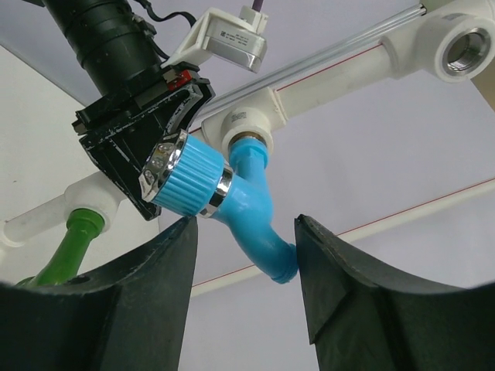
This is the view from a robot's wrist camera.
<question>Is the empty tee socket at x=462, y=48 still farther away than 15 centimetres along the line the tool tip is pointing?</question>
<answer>Nope.</answer>
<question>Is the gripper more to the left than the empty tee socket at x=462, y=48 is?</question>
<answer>Yep.</answer>
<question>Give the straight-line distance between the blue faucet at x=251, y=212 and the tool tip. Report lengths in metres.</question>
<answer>Roughly 0.008 metres.</answer>
